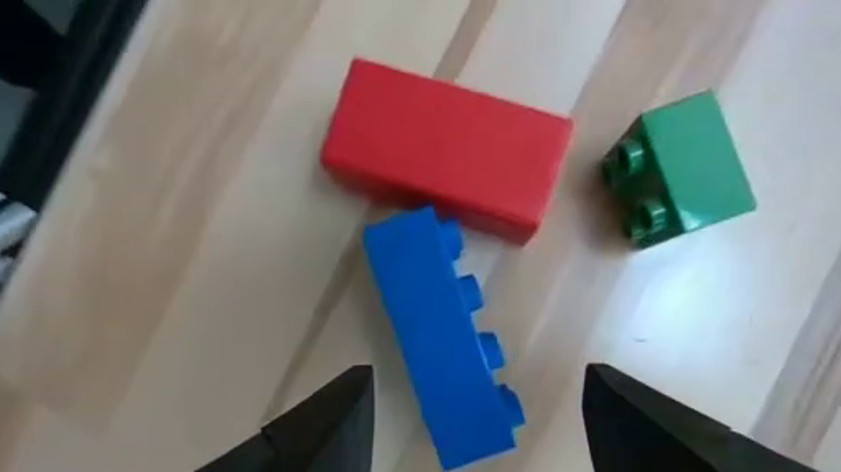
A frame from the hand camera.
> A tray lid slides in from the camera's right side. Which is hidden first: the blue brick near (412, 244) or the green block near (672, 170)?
the green block
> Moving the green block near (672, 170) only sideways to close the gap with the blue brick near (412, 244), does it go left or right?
left
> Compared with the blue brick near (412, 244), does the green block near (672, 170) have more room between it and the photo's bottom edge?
yes
